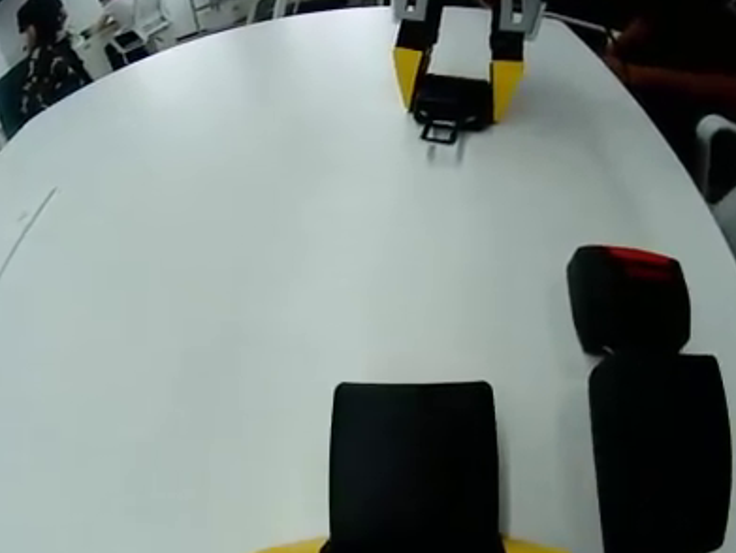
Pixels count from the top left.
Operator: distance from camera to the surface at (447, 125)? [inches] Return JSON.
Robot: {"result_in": 9.9}
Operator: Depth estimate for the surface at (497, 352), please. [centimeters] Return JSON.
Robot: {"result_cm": 15.1}
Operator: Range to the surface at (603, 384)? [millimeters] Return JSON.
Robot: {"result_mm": 115}
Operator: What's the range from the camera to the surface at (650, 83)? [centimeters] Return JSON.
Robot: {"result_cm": 64.5}
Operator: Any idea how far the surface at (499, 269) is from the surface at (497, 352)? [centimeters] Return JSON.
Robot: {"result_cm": 4.4}
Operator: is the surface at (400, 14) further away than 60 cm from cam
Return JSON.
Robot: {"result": false}
